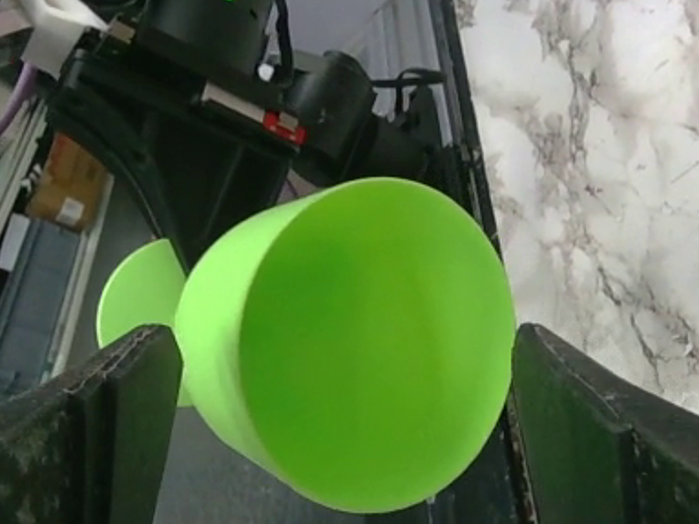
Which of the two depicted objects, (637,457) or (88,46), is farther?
(88,46)

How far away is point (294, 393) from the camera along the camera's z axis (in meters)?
0.202

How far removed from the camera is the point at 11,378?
2.077m

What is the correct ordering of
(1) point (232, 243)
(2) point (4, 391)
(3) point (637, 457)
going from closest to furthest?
1. (3) point (637, 457)
2. (1) point (232, 243)
3. (2) point (4, 391)

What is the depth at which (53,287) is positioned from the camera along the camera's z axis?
2.306 metres

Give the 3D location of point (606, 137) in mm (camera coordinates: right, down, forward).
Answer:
(164, -79, 447)

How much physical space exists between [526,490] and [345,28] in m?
0.593

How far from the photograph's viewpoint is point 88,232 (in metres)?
2.497

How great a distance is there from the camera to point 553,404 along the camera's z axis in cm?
11.3

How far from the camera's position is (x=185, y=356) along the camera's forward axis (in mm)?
194

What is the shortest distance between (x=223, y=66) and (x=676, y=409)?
0.255 m

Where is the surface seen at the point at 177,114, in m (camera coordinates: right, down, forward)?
(-0.072, -0.062, 0.301)

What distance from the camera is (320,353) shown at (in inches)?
8.25

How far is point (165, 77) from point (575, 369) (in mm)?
239

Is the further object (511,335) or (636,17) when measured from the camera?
(636,17)

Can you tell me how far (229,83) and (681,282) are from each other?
247 millimetres

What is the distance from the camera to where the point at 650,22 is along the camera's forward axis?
1.486 feet

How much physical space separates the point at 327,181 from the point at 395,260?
0.349 meters

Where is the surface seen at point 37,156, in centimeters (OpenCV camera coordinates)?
(-110.0, -37.4, 253.6)

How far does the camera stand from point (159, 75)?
0.976 ft

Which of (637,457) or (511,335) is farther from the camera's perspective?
(511,335)

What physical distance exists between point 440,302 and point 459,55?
1.552 feet

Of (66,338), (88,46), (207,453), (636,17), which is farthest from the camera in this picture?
(66,338)
